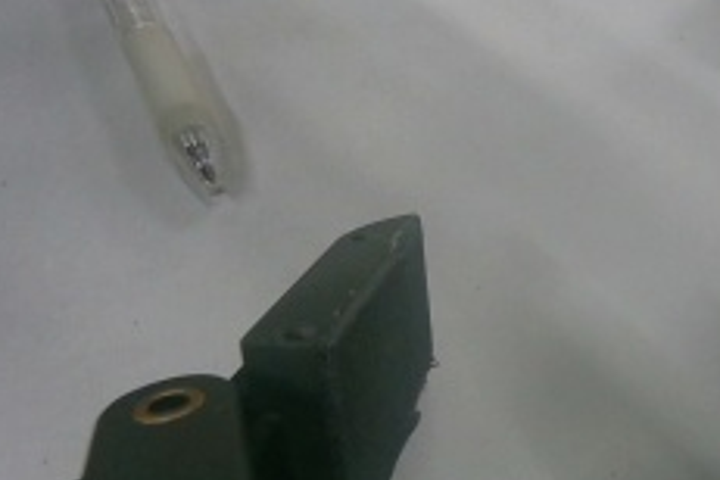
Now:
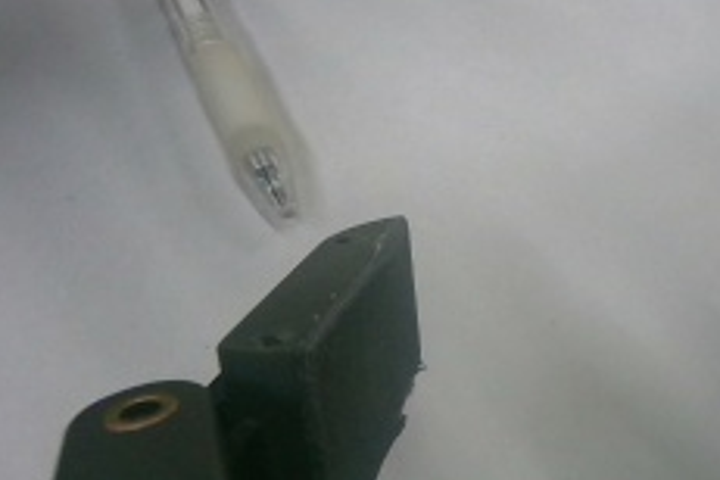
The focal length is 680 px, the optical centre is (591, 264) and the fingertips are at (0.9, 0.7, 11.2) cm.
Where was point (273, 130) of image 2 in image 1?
[205, 108]
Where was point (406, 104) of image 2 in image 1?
[339, 81]
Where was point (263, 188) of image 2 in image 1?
[192, 166]
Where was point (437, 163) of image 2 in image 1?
[370, 138]
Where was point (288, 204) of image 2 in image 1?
[218, 180]
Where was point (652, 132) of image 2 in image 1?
[587, 102]
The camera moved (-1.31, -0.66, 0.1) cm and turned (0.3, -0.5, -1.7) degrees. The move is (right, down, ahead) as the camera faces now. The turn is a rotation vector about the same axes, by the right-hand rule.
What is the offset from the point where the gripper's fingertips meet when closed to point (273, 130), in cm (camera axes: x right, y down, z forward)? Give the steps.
Match in image 1: (205, 108)
Lens distortion: small
Corrected for the turn = (205, 108) rotated by (-0.3, 0.5, 1.7) degrees = (218, 101)
Parallax in x = 218 - 273 = -55 px
Pixels from centre = 218 - 591 = -373 px
Depth = (focal length · move right - pixels from centre · move ahead) / parallax = (680 · (-1.31) - (-373) · 0.1) / (-55) = (-890.8 - (-37.3)) / (-55) = -853.5 / (-55) = 15.5 cm
Right of the camera = (x - centre x) · depth / focal length = (273 - 591) · 15.5 / 680 = -7.2 cm
Down from the camera = (y - centre y) · depth / focal length = (130 - 264) · 15.5 / 680 = -3.1 cm
Offset = (right, down, depth) - fingertips = (-7.2, -3.1, 15.5) - (0.9, 0.7, 11.2) = (-8.1, -3.8, 4.3) cm
Would closing now pinch that exact spot? no
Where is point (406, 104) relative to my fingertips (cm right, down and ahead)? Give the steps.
Match in image 1: (339, 81)
Lens distortion: small
Corrected for the turn = (339, 81) rotated by (-0.3, 0.5, 1.7) degrees = (352, 78)
Parallax in x = 352 - 406 = -54 px
Pixels from centre = 352 - 591 = -239 px
Depth = (focal length · move right - pixels from centre · move ahead) / parallax = (680 · (-1.31) - (-239) · 0.1) / (-54) = (-890.8 - (-23.9)) / (-54) = -866.9 / (-54) = 16.1 cm
Right of the camera = (x - centre x) · depth / focal length = (406 - 591) · 16.1 / 680 = -4.4 cm
Down from the camera = (y - centre y) · depth / focal length = (104 - 264) · 16.1 / 680 = -3.8 cm
Offset = (right, down, depth) - fingertips = (-4.4, -3.8, 16.1) - (0.9, 0.7, 11.2) = (-5.3, -4.5, 4.9) cm
Would closing now pinch that exact spot? no
